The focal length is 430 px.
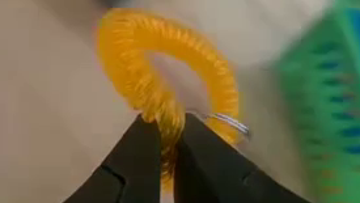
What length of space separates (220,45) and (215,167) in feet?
0.459

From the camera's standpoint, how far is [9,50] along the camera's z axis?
0.161 metres

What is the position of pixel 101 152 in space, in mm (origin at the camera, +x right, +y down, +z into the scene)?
(-31, 20, 169)

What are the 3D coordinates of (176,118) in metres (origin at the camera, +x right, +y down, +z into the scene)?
(-0.001, 0.004, 0.101)

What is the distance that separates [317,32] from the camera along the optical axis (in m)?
0.191

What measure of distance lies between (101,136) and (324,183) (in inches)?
4.14

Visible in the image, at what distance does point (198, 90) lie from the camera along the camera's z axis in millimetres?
198

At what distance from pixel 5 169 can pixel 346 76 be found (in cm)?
13.7

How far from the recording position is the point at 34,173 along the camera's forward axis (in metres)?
0.155

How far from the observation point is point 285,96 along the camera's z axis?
0.219 m

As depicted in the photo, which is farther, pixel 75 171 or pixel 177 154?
pixel 75 171

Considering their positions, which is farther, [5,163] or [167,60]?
[167,60]

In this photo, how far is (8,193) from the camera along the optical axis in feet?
0.487

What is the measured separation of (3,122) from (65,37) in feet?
0.144

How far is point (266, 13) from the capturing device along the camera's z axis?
233 millimetres

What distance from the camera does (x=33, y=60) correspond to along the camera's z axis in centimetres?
16.5

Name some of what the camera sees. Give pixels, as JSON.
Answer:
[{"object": "yellow coil", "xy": [167, 75]}]

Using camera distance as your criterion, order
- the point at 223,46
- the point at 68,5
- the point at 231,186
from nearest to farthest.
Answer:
the point at 231,186 → the point at 68,5 → the point at 223,46
